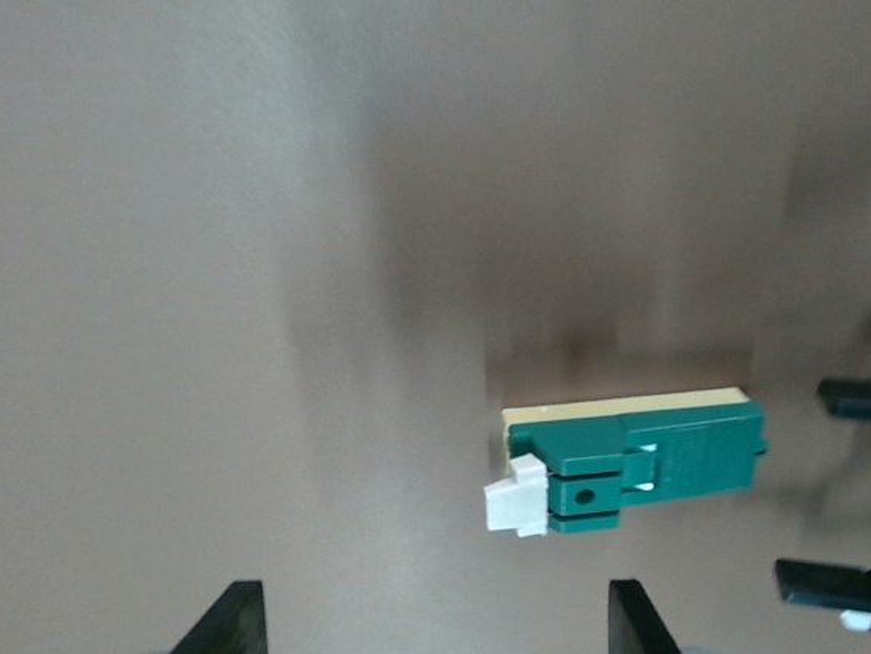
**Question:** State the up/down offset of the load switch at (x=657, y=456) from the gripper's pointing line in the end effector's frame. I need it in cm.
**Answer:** Up 1.1 centimeters.

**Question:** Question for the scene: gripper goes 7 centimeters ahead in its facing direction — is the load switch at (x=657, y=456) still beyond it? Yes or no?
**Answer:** Yes.

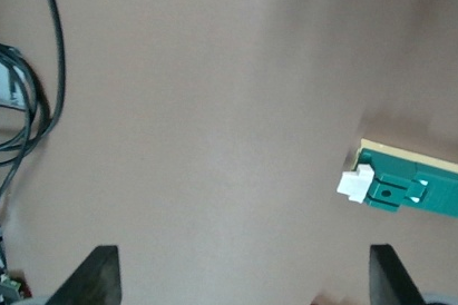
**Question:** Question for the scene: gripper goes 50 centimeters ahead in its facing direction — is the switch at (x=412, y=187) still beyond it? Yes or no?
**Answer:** No.

